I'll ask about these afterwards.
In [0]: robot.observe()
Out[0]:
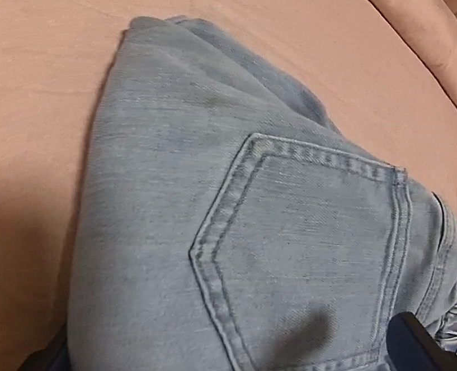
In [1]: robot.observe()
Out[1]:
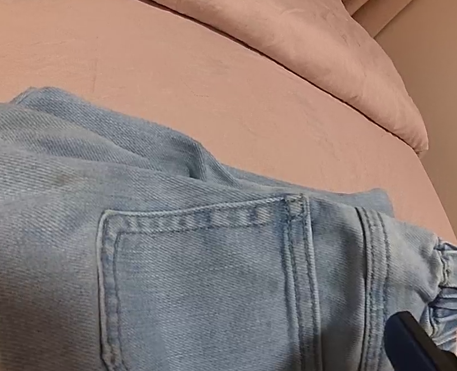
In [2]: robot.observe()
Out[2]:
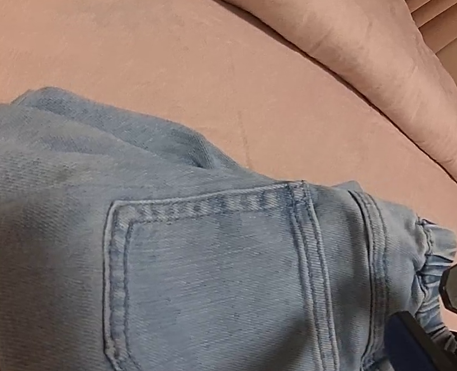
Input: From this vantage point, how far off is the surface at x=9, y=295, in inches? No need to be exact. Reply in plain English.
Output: The z-distance from the camera to the surface at x=9, y=295 is 3 in.
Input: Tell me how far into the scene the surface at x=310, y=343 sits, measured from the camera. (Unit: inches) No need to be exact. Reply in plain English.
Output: The surface at x=310, y=343 sits 4 in from the camera.
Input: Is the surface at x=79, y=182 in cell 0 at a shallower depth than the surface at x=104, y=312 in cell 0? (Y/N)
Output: N.
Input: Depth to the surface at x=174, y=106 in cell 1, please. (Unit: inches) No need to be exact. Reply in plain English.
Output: The z-distance from the camera to the surface at x=174, y=106 in cell 1 is 11 in.
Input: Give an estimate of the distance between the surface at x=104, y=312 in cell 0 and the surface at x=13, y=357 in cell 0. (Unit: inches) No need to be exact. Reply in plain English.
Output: The distance separating the surface at x=104, y=312 in cell 0 and the surface at x=13, y=357 in cell 0 is roughly 2 in.
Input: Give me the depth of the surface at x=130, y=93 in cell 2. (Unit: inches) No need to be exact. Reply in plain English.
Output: Seen from the camera, the surface at x=130, y=93 in cell 2 lies at a depth of 7 in.
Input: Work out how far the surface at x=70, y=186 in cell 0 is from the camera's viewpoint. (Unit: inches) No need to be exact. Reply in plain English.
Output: By my estimate, the surface at x=70, y=186 in cell 0 is 5 in from the camera.
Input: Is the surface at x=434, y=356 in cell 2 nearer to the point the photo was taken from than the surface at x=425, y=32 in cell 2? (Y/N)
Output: Y.
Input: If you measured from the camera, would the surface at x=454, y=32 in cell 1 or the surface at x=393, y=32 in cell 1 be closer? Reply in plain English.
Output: Comparing the surface at x=454, y=32 in cell 1 with the surface at x=393, y=32 in cell 1, the nearer to the camera is the surface at x=454, y=32 in cell 1.
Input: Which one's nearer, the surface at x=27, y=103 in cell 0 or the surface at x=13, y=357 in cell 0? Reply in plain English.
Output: Checking the surface at x=27, y=103 in cell 0 against the surface at x=13, y=357 in cell 0, the one with less depth is the surface at x=13, y=357 in cell 0.
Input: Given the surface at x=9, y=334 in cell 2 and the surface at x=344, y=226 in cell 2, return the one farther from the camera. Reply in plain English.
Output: Of the surface at x=9, y=334 in cell 2 and the surface at x=344, y=226 in cell 2, the one farther from the camera is the surface at x=344, y=226 in cell 2.
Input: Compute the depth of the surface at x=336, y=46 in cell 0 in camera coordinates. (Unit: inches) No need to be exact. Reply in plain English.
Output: The camera is separated from the surface at x=336, y=46 in cell 0 by 12 in.
